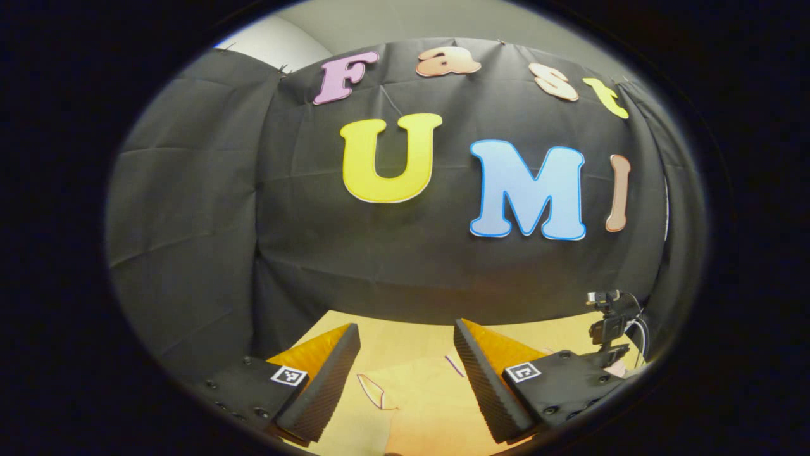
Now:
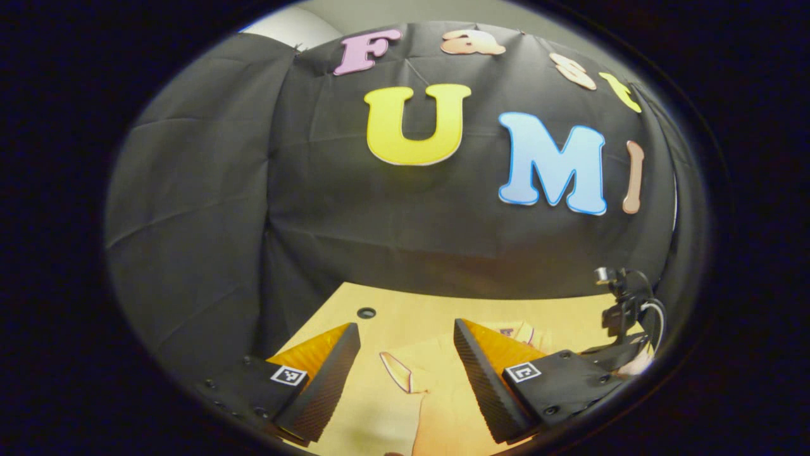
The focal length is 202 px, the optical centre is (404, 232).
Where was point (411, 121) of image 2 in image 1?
[383, 156]
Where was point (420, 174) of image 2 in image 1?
[396, 209]
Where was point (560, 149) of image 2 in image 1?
[535, 176]
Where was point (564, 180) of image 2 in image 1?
[538, 208]
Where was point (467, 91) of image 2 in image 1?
[438, 120]
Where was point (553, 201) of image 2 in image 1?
[527, 231]
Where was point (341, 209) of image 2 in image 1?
[323, 243]
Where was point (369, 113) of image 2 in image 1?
[345, 148]
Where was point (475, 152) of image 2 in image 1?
[447, 185]
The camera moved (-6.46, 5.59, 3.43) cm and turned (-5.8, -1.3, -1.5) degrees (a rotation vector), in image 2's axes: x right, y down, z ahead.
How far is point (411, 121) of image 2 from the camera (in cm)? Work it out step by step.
Same point in image 1: (383, 156)
Lens distortion: too large to triangulate
Depth by eye ≈ 54.6 cm
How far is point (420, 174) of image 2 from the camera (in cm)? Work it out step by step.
Same point in image 1: (396, 209)
Lens distortion: too large to triangulate
Depth by eye ≈ 58.4 cm
